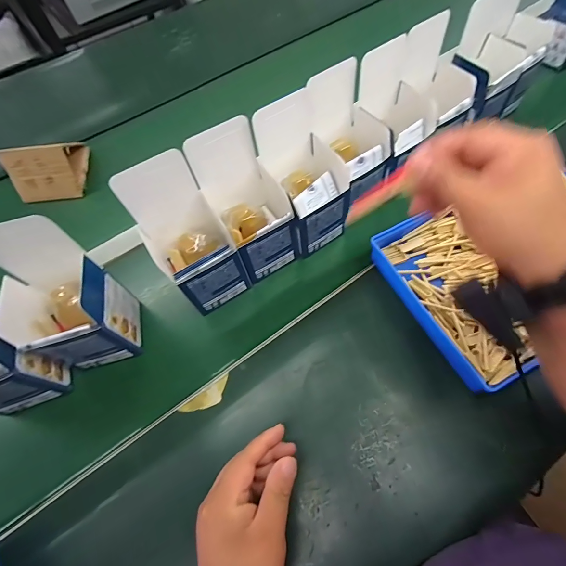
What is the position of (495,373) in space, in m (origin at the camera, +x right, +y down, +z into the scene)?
(0.237, 0.101, 0.337)

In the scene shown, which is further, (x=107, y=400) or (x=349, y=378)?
(x=107, y=400)

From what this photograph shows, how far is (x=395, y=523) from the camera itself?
30.8 cm

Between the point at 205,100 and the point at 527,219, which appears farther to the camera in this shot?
the point at 205,100

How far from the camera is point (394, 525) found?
0.308 m

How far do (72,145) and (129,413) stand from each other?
1.551 ft

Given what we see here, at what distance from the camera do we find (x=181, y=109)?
2.483 ft

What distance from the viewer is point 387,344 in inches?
15.29

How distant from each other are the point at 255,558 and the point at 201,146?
0.391m

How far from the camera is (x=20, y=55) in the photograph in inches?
77.95

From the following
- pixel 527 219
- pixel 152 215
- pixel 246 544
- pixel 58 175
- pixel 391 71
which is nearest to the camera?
pixel 527 219

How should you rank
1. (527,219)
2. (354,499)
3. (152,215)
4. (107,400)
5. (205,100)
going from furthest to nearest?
(205,100) → (107,400) → (152,215) → (354,499) → (527,219)

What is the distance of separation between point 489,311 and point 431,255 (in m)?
0.204

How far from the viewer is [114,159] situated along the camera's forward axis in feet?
2.220

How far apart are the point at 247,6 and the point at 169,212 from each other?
29.05 inches

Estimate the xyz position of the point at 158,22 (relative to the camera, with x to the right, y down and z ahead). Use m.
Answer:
(-0.295, -0.620, 0.820)

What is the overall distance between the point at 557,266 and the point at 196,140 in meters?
0.351

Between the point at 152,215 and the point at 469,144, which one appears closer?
the point at 469,144

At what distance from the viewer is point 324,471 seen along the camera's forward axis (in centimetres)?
34.3

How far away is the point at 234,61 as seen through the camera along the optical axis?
0.760 metres

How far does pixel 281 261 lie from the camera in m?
0.467

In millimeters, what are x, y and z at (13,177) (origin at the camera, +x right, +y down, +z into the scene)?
(-437, -169, 564)

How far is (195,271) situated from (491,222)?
0.975 ft
